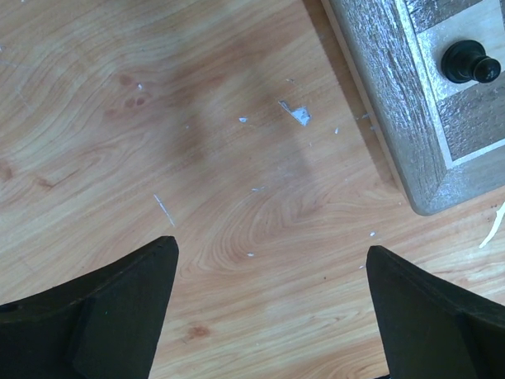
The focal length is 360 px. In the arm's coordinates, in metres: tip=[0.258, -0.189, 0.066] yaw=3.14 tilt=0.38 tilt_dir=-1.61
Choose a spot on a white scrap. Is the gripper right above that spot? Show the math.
White scrap: at (502, 210)
Going straight down, the gripper lands at: (270, 187)
Offset right in the image ~ 0.136 m
Offset up in the image ~ -0.014 m
Image right, in the arm's axes = (cos(yaw), sin(yaw)) = (cos(3.14), sin(3.14)) = (-1.000, 0.002)
Image up, in the arm's axes = (-sin(yaw), cos(yaw)) = (-0.002, -1.000)
Move = offset right * image right + offset up * image up = 0.136 * (-1.000, 0.002) + (-0.014) * (-0.002, -1.000) = (-0.136, 0.014) m
New position = tip + move = (0.258, -0.189) + (-0.136, 0.014) = (0.122, -0.175) m
Length of the move = sqrt((-0.136)**2 + 0.014**2) = 0.137 m
Lined up (within 0.02 m)? 0.137 >= 0.02, so no
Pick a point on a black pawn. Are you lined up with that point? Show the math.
Black pawn: at (468, 65)
Going straight down, the gripper lands at: (270, 187)
Offset right in the image ~ 0.071 m
Offset up in the image ~ 0.071 m
Image right, in the arm's axes = (cos(yaw), sin(yaw)) = (cos(3.14), sin(3.14)) = (-1.000, 0.002)
Image up, in the arm's axes = (-sin(yaw), cos(yaw)) = (-0.002, -1.000)
Move = offset right * image right + offset up * image up = 0.071 * (-1.000, 0.002) + 0.071 * (-0.002, -1.000) = (-0.071, -0.071) m
New position = tip + move = (0.258, -0.189) + (-0.071, -0.071) = (0.187, -0.260) m
Length of the move = sqrt((-0.071)**2 + (-0.071)**2) = 0.100 m
Lined up (within 0.02 m)? 0.100 >= 0.02, so no
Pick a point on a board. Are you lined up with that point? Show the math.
Board: at (468, 136)
Going straight down, the gripper lands at: (270, 187)
Offset right in the image ~ 0.087 m
Offset up in the image ~ 0.040 m
Image right, in the arm's axes = (cos(yaw), sin(yaw)) = (cos(3.14), sin(3.14)) = (-1.000, 0.002)
Image up, in the arm's axes = (-sin(yaw), cos(yaw)) = (-0.002, -1.000)
Move = offset right * image right + offset up * image up = 0.087 * (-1.000, 0.002) + 0.040 * (-0.002, -1.000) = (-0.087, -0.040) m
New position = tip + move = (0.258, -0.189) + (-0.087, -0.040) = (0.171, -0.229) m
Length of the move = sqrt((-0.087)**2 + (-0.040)**2) = 0.096 m
Lined up (within 0.02 m)? 0.096 >= 0.02, so no
